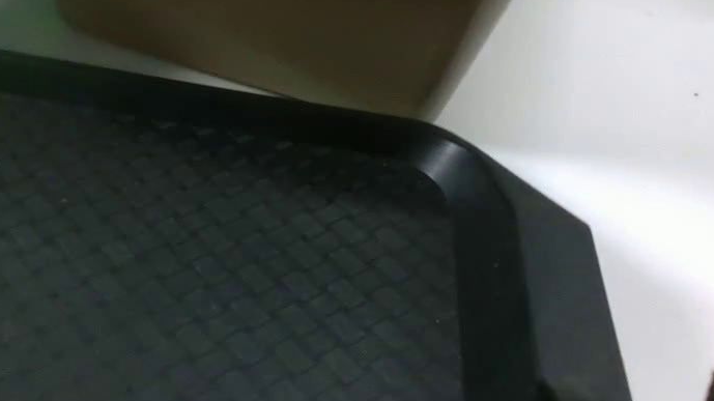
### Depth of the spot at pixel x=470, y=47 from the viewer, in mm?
341 mm.

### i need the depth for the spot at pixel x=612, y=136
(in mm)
397 mm.

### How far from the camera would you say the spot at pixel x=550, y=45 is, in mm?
449 mm.

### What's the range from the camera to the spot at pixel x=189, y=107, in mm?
352 mm.

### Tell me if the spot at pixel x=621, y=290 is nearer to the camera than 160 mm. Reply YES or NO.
NO.

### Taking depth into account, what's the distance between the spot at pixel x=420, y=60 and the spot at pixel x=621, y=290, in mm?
108 mm.

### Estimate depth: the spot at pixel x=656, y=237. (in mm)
351 mm.

